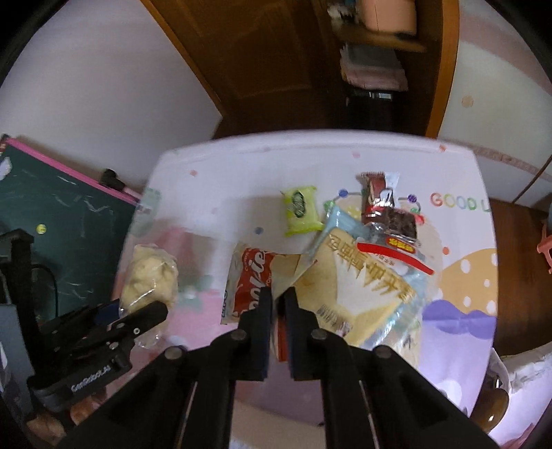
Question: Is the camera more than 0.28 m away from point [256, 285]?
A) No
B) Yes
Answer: A)

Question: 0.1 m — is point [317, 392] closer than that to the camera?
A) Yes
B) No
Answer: B)

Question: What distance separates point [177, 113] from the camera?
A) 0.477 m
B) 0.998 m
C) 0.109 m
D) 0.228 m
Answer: B)

